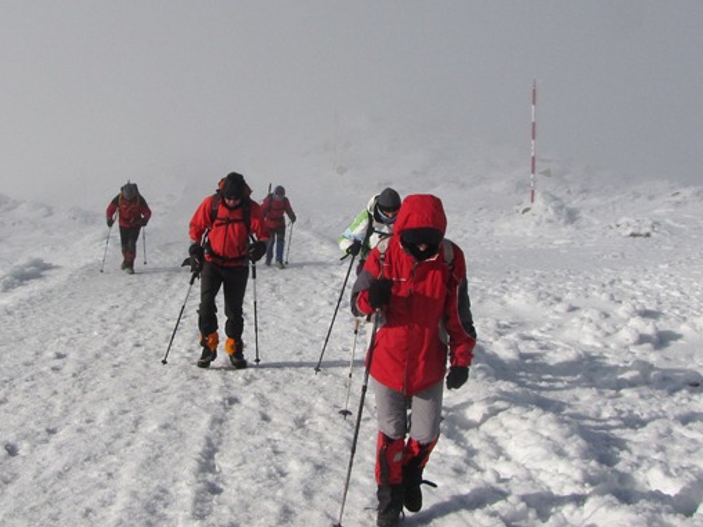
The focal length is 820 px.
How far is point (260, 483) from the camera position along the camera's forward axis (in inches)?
243

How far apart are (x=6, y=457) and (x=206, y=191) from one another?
38.3m

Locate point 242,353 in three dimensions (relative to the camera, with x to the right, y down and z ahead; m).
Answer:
(-1.30, 1.07, 9.62)

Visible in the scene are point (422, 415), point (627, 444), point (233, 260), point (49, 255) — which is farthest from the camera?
point (49, 255)

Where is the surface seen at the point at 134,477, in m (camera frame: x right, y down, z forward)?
(-1.66, 1.65, 6.14)

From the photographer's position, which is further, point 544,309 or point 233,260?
point 544,309

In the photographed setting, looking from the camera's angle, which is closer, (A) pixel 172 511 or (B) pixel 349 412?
(A) pixel 172 511

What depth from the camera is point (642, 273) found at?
16183 millimetres

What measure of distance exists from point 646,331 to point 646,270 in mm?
5771

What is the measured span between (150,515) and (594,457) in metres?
3.54

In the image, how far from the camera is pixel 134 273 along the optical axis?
57.2 ft

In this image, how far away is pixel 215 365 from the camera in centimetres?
970

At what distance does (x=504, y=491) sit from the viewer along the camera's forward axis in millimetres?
6091

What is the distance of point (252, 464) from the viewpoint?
6.57 metres

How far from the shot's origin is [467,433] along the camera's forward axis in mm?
7348

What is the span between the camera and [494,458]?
675 cm

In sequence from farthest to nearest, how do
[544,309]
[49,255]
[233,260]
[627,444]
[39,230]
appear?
[39,230] > [49,255] > [544,309] > [233,260] > [627,444]

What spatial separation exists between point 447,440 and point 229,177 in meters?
4.10

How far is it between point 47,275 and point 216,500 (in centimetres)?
1281

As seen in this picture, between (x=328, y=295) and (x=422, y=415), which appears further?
(x=328, y=295)

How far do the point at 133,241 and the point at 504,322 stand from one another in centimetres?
882

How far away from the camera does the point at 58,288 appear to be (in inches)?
605

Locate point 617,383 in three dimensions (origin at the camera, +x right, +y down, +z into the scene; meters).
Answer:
(2.91, 1.34, 9.39)
